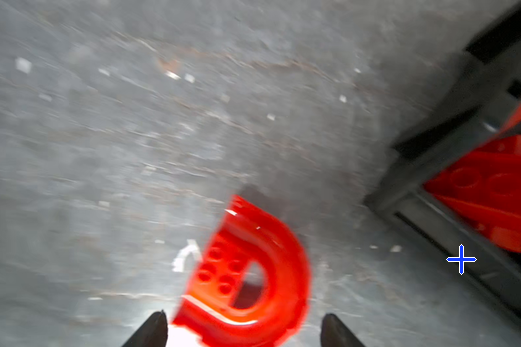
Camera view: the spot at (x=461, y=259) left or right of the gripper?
right
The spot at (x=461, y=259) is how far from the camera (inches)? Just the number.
5.0
